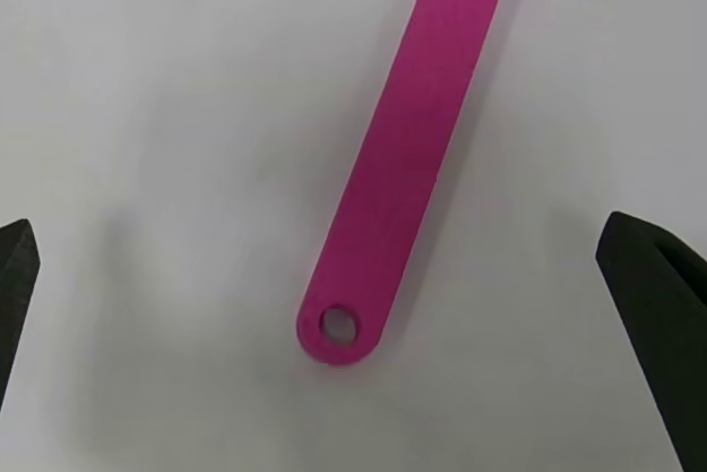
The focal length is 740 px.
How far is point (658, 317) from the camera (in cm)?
10.8
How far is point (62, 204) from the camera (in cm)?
17.2
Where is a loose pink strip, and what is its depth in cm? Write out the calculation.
Position in the image: (414, 118)
Opposite edges: (379, 98), (455, 127)
Size in pixels = sqrt((455 - 379)^2 + (127 - 98)^2) = 81 px
Real size: about 1.8 cm
Distance from the camera = focal length * real size / size in pixels = 740 * 1.8 / 81 = 16.4 cm
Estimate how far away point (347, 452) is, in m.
0.159
